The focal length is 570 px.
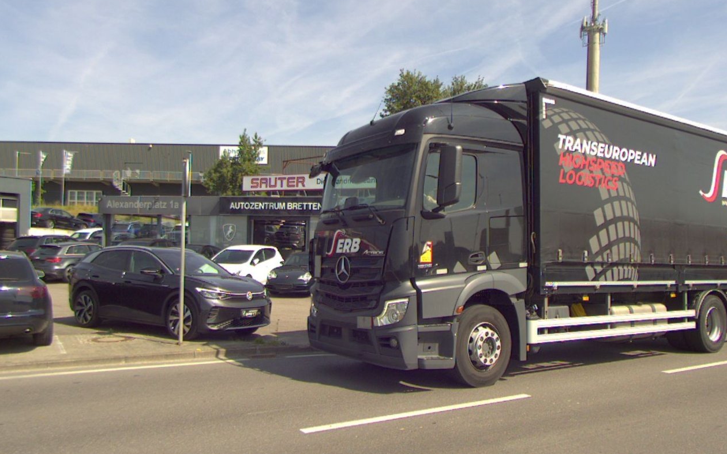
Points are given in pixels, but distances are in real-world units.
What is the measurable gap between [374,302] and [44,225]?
32.9m

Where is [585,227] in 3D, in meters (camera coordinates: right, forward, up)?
(3.22, 8.36, -0.01)

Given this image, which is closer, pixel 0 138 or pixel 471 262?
pixel 471 262

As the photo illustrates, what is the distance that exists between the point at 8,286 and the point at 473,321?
650 centimetres

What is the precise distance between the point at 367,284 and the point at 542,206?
265cm

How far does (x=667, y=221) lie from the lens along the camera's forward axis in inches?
374

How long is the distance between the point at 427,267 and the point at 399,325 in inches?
37.6

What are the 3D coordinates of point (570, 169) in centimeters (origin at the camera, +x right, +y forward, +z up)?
(291, 811, 76)

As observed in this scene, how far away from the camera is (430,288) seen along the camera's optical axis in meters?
6.98

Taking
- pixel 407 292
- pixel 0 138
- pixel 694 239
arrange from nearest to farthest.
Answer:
pixel 407 292
pixel 694 239
pixel 0 138

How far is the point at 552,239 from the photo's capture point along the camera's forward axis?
806 cm

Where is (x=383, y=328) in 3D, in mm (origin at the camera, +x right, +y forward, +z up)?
(280, 7599, -1315)

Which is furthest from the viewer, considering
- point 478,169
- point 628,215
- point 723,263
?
point 723,263

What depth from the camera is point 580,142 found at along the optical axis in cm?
834

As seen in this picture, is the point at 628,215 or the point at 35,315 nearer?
the point at 35,315

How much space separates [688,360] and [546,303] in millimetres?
2855

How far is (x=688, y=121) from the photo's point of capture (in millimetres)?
10165

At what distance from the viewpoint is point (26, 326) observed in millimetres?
8045

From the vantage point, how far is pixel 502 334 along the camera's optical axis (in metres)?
7.28

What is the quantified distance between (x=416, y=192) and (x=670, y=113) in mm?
4538

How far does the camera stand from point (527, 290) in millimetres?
8016

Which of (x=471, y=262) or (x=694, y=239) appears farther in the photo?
(x=694, y=239)

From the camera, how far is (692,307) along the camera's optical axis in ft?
33.1
